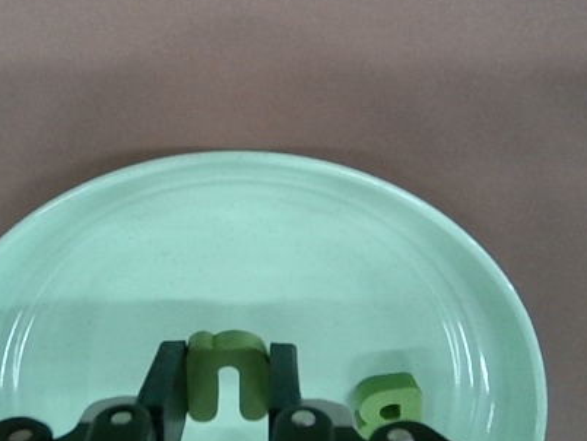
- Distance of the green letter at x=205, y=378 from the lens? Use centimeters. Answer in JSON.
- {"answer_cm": 15.4}
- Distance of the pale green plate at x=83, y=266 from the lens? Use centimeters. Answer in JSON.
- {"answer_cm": 18.0}
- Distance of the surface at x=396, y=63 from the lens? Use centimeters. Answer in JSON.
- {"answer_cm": 17.0}
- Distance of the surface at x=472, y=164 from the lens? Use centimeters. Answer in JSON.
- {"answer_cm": 18.4}
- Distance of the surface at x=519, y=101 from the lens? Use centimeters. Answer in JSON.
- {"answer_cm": 17.7}
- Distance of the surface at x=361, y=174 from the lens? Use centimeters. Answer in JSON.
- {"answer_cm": 15.2}
